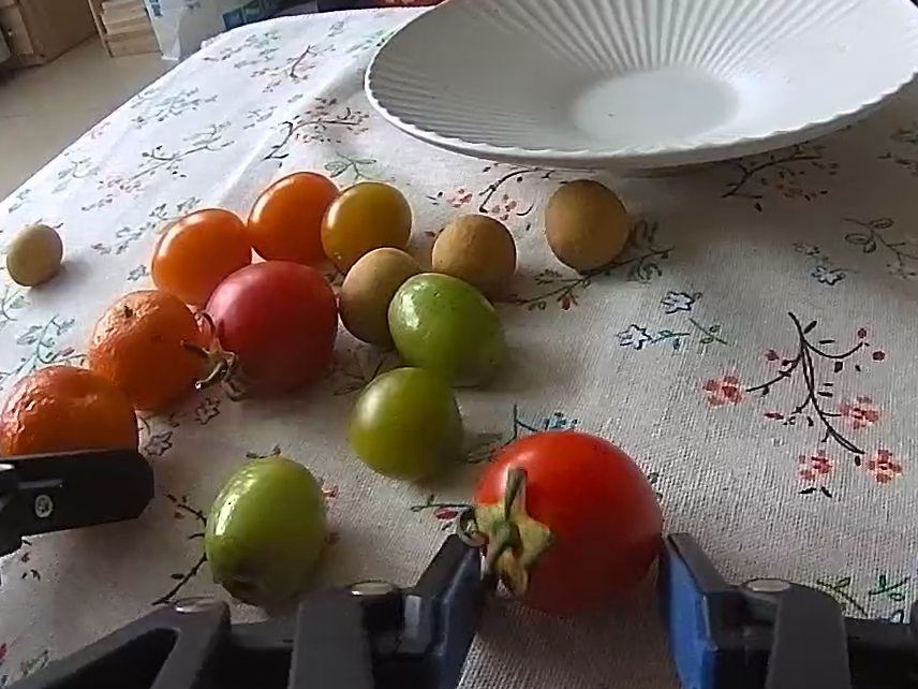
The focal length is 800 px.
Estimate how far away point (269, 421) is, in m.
0.21
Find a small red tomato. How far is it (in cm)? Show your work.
Pixel: (565, 517)
Opposite edges: (508, 447), (626, 595)
Size in the image = sqrt((626 - 508)^2 + (595 - 447)^2) = 189 px
Physical size ≈ 3.3 cm
Distance = focal length * physical size / size in the image = 800 * 3.3 / 189 = 14.0 cm
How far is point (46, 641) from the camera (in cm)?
16.1
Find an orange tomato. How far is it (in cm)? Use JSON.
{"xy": [292, 207], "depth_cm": 24.9}
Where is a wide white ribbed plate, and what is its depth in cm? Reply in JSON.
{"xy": [667, 57], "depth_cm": 32.0}
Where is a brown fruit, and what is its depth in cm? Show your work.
Pixel: (476, 251)
Opposite edges: (439, 233), (515, 269)
Size in the image = sqrt((515 - 439)^2 + (269 - 233)^2) = 84 px
Physical size ≈ 2.4 cm
Distance = focal length * physical size / size in the image = 800 * 2.4 / 84 = 22.9 cm
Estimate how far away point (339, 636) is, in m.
0.08
